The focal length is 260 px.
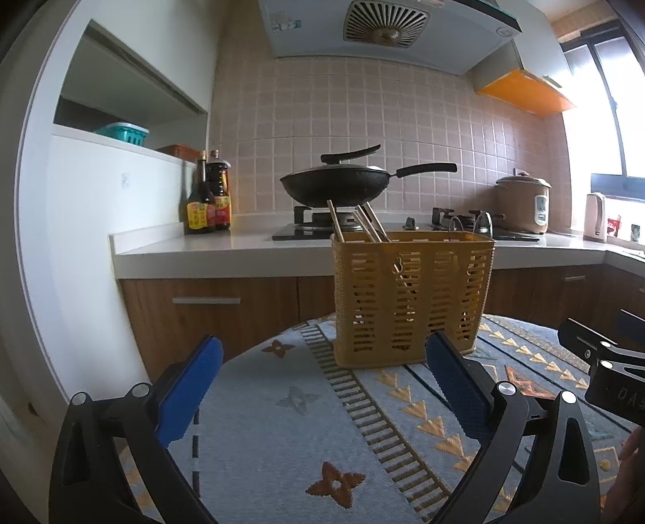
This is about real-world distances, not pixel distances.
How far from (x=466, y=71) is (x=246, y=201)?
1.200m

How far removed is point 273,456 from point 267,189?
940 millimetres

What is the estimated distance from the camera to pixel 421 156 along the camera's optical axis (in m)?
0.961

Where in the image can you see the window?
(628,114)

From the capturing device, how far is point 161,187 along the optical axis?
603 mm

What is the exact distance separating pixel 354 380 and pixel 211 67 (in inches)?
47.90

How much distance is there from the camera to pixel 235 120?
0.896 meters

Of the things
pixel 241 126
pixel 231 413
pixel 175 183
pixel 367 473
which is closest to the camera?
pixel 367 473

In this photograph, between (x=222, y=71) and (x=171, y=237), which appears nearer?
(x=171, y=237)

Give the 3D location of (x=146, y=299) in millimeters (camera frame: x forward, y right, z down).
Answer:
(434, -366, 77)

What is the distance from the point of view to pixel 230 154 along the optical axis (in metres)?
0.927

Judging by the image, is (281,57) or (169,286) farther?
(281,57)

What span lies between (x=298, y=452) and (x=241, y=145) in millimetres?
1031

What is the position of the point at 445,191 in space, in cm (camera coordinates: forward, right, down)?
(99.6, 53.5, -30.9)

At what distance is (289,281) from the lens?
0.434m

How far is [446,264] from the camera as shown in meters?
0.242

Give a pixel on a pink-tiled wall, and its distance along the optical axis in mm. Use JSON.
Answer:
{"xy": [308, 111], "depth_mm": 906}

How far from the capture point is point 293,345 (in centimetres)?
32.4

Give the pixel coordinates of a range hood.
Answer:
(383, 28)

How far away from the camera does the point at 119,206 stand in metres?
0.421
